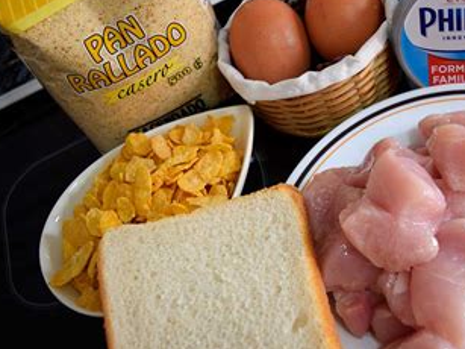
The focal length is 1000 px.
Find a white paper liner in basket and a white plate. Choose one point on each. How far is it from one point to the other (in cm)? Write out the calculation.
White paper liner in basket: pixel (333, 70), depth ≈ 54.1 cm
White plate: pixel (97, 166), depth ≈ 57.4 cm
Offset across the image ≈ 14.6 cm
Depth offset = 57.4 − 54.1 = 3.3 cm
Total distance = √(offset across the image² + depth offset²) = √(14.6² + 3.3²) = 15.0 cm
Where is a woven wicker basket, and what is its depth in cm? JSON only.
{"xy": [332, 100], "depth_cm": 56.1}
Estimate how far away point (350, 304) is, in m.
0.491
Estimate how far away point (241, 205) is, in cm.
52.1
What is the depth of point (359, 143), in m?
0.553
